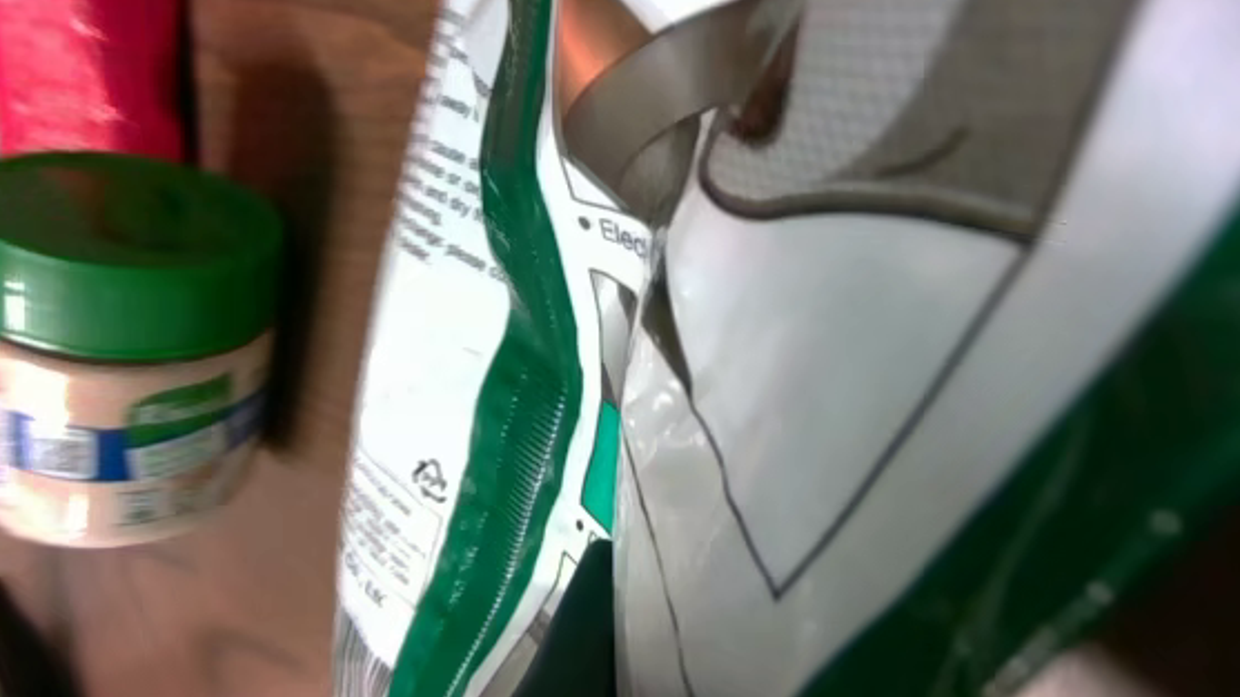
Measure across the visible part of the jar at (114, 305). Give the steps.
Actual span ≈ 9.5 cm
Endpoints: (109, 544), (118, 157)
Span in pixels = √((118 - 109)² + (544 - 157)²) = 387 px
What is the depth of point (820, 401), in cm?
7.0
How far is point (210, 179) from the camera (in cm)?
18.2
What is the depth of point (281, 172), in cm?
19.1
